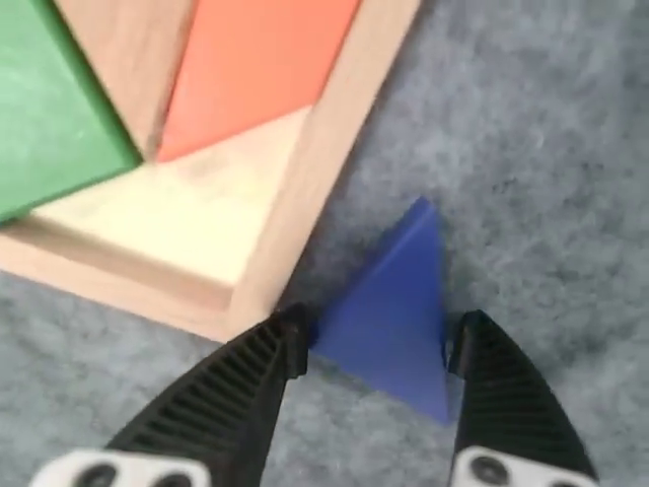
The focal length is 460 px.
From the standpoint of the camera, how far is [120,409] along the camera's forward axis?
13.7 centimetres

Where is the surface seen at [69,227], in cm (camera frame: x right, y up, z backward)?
(-6.1, 0.3, -11.2)

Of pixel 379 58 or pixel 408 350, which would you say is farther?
pixel 408 350

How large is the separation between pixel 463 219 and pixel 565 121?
0.029 meters

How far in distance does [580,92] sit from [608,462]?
0.379 feet

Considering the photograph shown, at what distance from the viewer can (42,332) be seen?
12.5 cm

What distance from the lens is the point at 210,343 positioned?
0.125m

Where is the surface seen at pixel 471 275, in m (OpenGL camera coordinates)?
(0.038, -0.009, -0.115)

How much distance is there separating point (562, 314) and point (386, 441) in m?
0.063

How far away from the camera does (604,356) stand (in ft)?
0.409

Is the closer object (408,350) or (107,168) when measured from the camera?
(107,168)

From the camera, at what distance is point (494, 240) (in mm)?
111

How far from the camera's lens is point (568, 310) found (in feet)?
0.389

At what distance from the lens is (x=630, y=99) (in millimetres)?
96

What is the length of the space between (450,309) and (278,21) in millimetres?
80

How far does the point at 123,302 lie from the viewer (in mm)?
112

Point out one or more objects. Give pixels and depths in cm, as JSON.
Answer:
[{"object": "dark blue triangle", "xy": [390, 325], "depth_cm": 11.7}, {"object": "grey bench", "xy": [527, 152], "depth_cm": 10.1}, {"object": "square wooden tray", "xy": [335, 152], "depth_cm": 9.4}]
